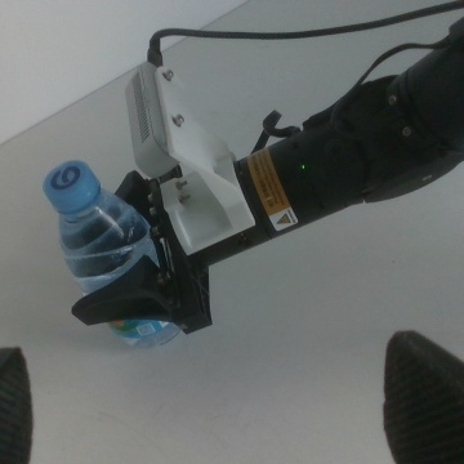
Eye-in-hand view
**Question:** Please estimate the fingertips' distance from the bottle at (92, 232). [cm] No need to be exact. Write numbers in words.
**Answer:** twenty-five centimetres

